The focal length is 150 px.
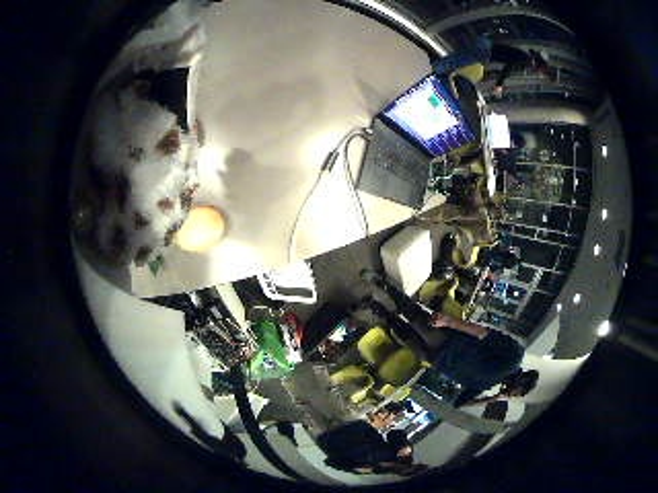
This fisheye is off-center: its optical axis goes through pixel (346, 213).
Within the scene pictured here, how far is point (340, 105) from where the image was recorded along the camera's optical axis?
402 mm

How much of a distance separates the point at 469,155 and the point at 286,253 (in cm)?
218.6

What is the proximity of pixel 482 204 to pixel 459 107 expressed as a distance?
3.507 feet

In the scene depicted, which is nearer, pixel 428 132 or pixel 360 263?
pixel 428 132

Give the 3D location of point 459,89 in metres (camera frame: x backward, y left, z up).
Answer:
(-1.190, -1.246, 1.309)

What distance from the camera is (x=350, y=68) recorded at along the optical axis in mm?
396

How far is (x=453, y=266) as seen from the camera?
252.1cm

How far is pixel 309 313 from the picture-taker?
1.17 metres

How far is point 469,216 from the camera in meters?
1.09

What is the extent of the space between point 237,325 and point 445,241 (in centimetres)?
289.8

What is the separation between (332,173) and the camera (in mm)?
421

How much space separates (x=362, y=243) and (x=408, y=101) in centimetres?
121.9

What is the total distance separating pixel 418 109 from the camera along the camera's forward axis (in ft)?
1.34

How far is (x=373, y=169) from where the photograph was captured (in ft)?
1.56

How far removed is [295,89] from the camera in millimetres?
327

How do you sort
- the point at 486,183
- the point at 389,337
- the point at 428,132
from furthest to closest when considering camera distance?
the point at 389,337 → the point at 486,183 → the point at 428,132

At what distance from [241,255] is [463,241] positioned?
3545mm

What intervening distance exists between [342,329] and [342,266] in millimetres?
603

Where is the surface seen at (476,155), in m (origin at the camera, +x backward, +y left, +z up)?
(-1.481, -1.563, 0.621)

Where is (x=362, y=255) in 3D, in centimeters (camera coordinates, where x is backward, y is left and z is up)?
(-142.2, -13.6, -47.9)

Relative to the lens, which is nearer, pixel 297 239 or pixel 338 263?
pixel 297 239

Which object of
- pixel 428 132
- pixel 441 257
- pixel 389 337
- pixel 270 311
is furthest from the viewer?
pixel 441 257

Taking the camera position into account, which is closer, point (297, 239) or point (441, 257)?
point (297, 239)
